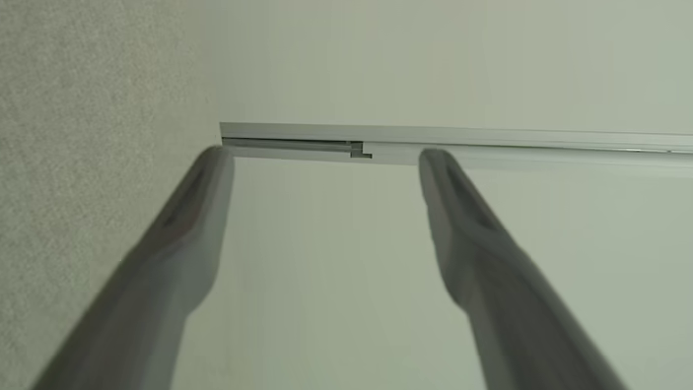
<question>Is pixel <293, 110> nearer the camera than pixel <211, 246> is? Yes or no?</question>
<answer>No.</answer>
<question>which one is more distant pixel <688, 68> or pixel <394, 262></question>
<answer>Pixel <394, 262>.</answer>
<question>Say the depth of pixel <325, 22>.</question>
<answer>0.666 m.</answer>
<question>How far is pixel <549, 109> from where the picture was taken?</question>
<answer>0.718 m.</answer>
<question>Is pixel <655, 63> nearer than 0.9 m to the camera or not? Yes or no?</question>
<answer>Yes.</answer>
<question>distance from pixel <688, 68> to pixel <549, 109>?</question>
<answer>0.196 m.</answer>
